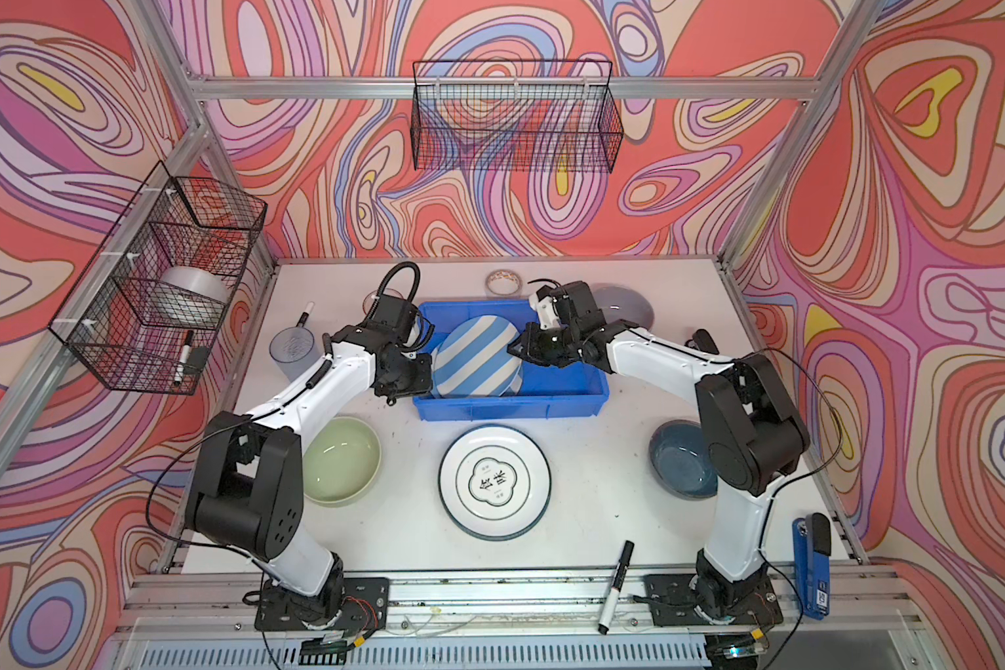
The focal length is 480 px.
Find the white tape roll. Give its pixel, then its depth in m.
(195, 295), 0.704 m
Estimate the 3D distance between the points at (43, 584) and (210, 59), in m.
0.860
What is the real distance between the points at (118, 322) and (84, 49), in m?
0.396
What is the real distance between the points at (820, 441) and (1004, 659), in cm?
38.0
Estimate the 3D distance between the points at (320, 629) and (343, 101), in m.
0.931
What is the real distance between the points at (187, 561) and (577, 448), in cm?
69.4
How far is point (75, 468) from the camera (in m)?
0.664
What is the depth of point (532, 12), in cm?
86.6
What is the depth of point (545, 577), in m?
0.782
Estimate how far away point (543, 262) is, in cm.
127.5
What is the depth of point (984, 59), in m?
0.642
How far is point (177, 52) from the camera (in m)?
0.860
